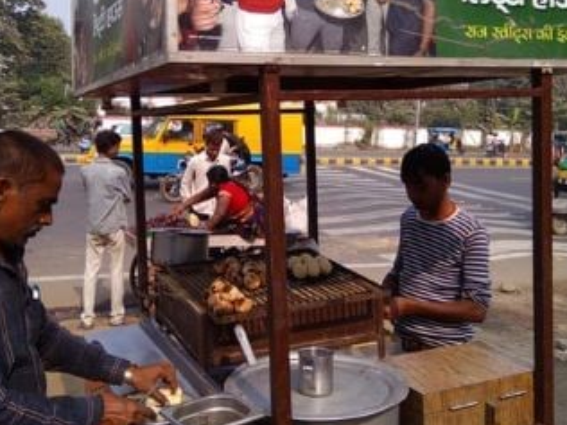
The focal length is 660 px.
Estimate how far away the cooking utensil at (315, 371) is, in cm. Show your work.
Edges: (315, 346), (315, 397)
Actual size ≈ 15.7 cm
Apparent size = 397 - 346 = 51 px
Depth = focal length × actual size / apparent size = 660 × 15.7 / 51 = 203.2 cm
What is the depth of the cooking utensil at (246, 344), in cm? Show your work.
Edges: (236, 323), (253, 364)
Actual size ≈ 15.6 cm
Apparent size = √((253 - 236)² + (364 - 323)²) = 44 px
Depth = focal length × actual size / apparent size = 660 × 15.6 / 44 = 234.0 cm
